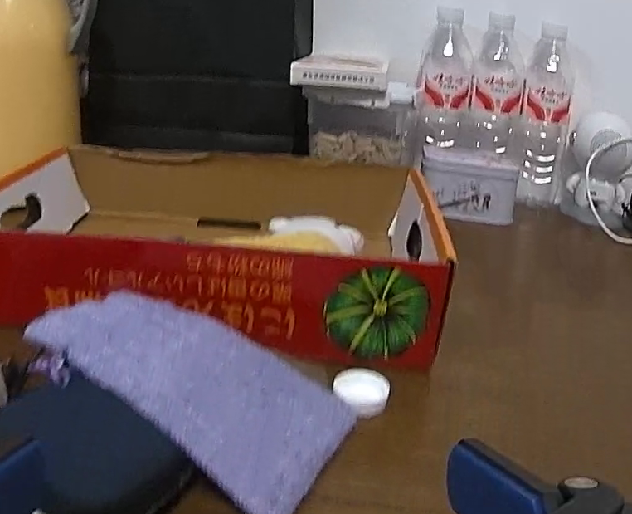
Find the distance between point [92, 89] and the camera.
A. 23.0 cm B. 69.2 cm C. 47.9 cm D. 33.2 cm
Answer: B. 69.2 cm
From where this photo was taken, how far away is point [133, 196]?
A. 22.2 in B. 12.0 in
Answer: A. 22.2 in
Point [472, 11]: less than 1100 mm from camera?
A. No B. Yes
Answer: B. Yes
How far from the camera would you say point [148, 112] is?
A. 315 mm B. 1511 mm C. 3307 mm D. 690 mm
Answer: D. 690 mm
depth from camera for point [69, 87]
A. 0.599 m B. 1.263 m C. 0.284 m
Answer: A. 0.599 m
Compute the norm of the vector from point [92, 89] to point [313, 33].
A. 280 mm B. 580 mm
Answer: A. 280 mm
